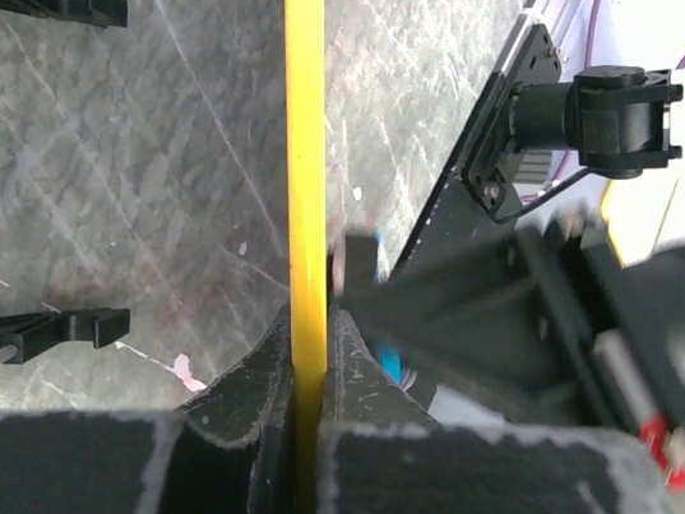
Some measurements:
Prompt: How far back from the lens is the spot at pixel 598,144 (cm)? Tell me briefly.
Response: Close to 44.9 cm.

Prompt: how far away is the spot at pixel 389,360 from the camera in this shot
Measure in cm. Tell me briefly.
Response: 21.5 cm.

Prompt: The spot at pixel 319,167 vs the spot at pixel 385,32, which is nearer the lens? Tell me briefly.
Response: The spot at pixel 319,167 is closest.

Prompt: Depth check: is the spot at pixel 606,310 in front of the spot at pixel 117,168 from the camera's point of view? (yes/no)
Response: yes

